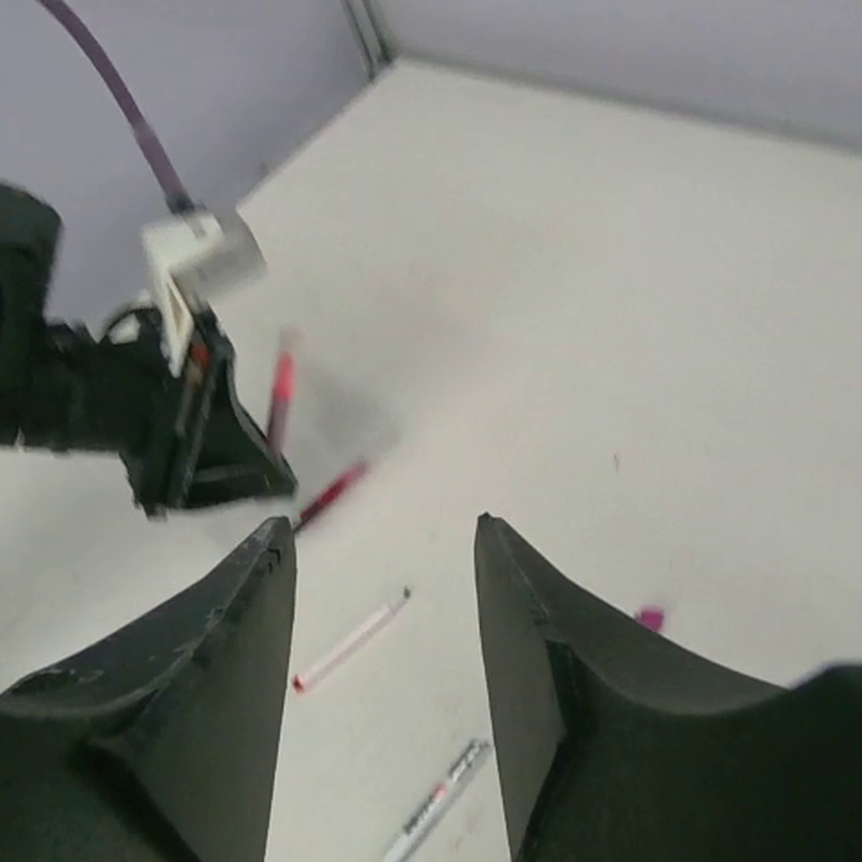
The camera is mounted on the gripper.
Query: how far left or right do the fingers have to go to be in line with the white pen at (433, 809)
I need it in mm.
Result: Right: 21 millimeters.
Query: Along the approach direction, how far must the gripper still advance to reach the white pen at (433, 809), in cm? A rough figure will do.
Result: 2 centimeters.
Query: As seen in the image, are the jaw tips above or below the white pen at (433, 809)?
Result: Above.
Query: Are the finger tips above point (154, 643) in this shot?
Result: Yes.
